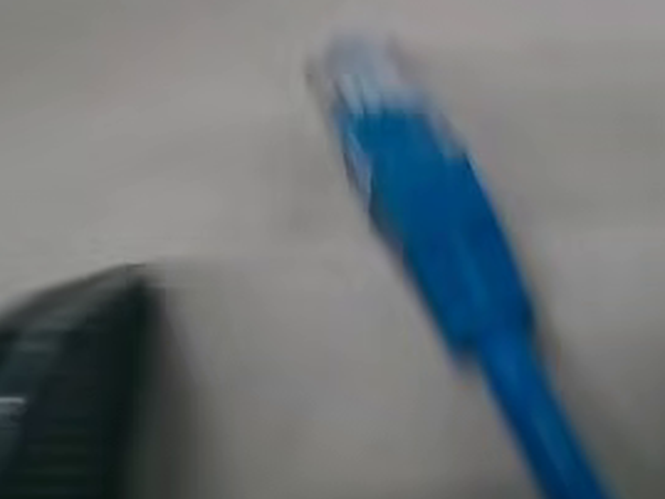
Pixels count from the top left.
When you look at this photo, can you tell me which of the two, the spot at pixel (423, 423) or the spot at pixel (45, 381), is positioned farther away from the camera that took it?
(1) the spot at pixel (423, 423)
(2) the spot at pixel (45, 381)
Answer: (1)
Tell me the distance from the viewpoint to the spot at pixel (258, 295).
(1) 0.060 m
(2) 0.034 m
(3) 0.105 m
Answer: (3)
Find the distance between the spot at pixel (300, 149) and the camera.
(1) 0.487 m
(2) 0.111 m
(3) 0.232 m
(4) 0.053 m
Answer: (2)
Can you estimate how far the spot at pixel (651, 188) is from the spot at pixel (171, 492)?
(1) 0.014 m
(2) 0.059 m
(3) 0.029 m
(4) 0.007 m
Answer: (2)
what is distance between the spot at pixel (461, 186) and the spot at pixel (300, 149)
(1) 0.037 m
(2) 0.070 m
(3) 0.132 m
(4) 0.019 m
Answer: (4)
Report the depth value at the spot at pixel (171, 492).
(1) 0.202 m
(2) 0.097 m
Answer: (2)
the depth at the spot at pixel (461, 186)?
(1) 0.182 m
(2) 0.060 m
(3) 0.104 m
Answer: (3)
